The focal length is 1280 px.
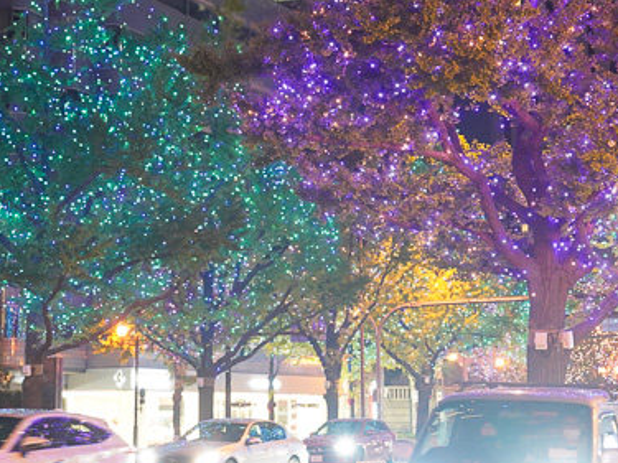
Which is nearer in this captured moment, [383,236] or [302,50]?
[302,50]

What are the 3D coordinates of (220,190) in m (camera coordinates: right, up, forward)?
(-2.27, 1.06, 32.68)

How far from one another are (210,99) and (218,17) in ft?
47.8

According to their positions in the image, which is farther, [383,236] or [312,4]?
[383,236]

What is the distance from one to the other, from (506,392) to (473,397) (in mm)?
357

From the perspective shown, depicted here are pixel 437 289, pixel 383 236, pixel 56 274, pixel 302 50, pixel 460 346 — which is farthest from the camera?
pixel 460 346

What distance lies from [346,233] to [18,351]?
16140mm

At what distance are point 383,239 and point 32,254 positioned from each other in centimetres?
1801

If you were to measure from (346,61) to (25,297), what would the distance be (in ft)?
59.7

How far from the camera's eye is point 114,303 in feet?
112

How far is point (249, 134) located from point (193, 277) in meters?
13.8

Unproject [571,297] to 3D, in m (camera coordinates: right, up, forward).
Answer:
(7.73, -1.93, 37.93)

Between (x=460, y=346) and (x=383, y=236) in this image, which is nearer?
(x=383, y=236)

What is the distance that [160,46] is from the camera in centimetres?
3429

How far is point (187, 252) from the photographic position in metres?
30.5

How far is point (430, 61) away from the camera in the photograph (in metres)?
17.8

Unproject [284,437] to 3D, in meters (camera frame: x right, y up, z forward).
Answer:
(-0.62, -5.21, 32.81)

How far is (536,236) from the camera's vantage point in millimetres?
20465

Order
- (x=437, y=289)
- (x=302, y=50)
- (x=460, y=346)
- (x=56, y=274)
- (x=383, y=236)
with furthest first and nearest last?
(x=460, y=346) > (x=437, y=289) > (x=383, y=236) > (x=56, y=274) > (x=302, y=50)

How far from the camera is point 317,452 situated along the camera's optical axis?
42.3m

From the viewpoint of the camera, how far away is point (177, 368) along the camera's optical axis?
51.6 meters

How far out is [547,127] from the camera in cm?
1922

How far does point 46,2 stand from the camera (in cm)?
3296
